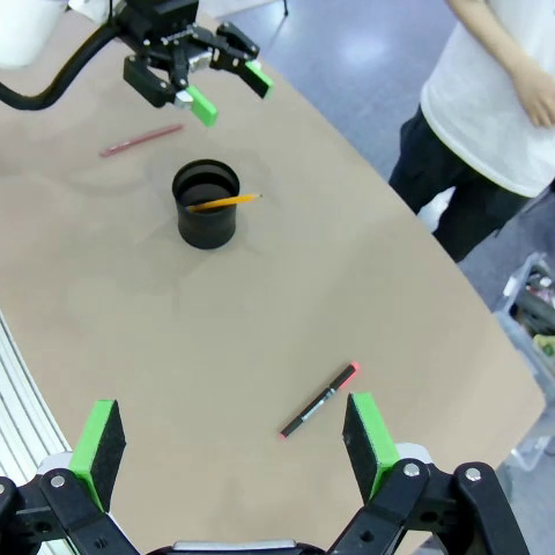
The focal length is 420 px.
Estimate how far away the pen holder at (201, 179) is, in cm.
56.6
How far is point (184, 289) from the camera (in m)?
0.562
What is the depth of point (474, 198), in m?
0.851
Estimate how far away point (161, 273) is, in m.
0.569
